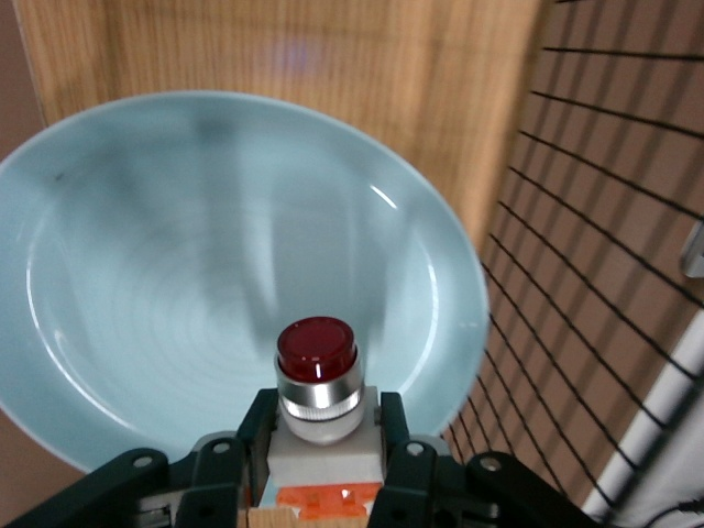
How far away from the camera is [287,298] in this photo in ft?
0.557

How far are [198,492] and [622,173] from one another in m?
0.123

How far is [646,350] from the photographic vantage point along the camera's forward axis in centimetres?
9.1

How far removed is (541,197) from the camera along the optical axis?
13.6 cm

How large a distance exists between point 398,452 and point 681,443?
6.4 cm

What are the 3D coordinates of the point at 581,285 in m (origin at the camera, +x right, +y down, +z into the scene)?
(0.061, 0.005, 0.115)

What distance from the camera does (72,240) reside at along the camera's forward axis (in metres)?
0.149

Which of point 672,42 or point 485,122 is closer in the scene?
point 672,42

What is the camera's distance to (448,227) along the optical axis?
0.468 feet

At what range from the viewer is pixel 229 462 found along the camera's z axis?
0.367ft

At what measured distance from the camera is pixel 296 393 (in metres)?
0.124

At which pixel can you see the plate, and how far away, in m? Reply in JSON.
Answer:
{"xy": [165, 252], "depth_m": 0.157}

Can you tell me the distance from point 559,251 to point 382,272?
0.209 feet

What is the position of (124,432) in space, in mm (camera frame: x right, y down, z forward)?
(-105, 74, 192)

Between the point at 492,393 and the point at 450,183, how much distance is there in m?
0.081

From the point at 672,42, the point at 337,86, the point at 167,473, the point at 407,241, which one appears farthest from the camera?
the point at 407,241

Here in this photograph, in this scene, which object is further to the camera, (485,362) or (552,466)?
(485,362)

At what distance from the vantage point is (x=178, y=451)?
0.663 feet

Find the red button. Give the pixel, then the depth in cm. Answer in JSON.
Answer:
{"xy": [317, 353], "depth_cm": 12.1}
